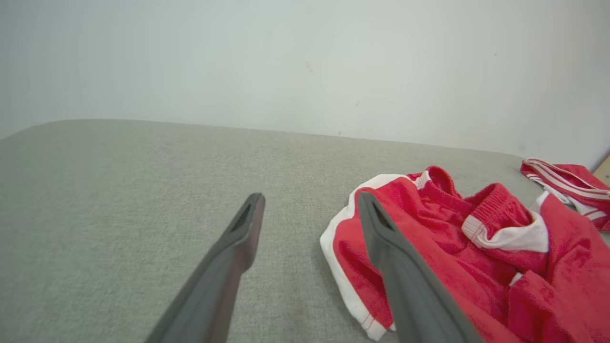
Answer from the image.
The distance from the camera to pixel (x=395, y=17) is 51.8 centimeters.
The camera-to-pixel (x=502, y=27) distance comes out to 55.9 centimeters.
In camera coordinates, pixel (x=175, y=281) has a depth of 15.4 centimeters.
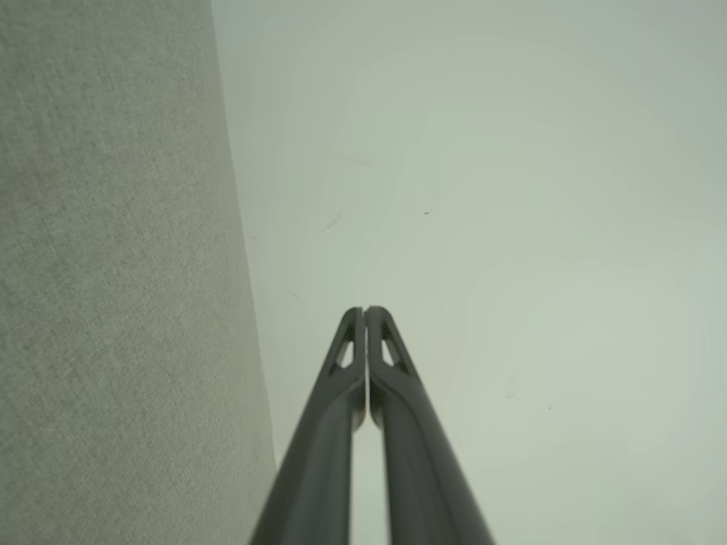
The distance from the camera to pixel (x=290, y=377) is 74.3 centimeters.
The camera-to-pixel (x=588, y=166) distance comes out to 51.1 centimeters.
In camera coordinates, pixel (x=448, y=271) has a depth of 60.7 centimeters.
